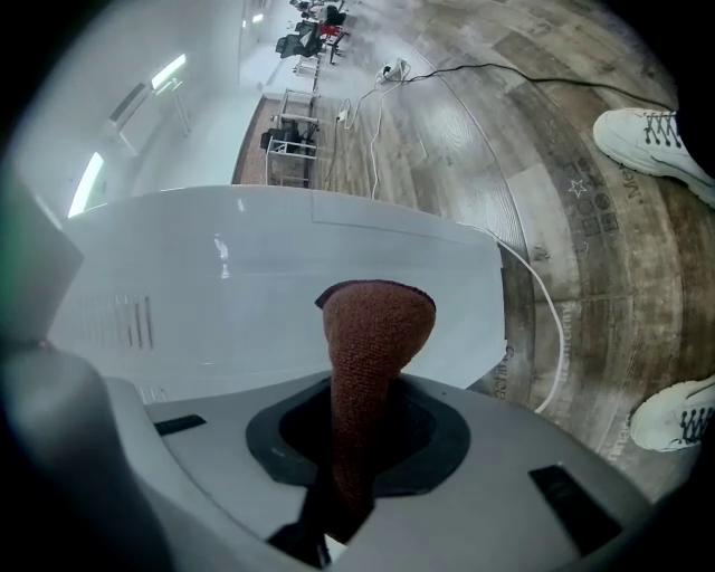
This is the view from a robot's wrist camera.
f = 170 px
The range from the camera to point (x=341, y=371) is 8.2 cm.
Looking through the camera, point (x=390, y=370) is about 8.3 cm away.
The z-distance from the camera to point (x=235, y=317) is 11.2 cm.
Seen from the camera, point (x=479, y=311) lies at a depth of 25.5 cm.
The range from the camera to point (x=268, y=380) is 12.2 cm.
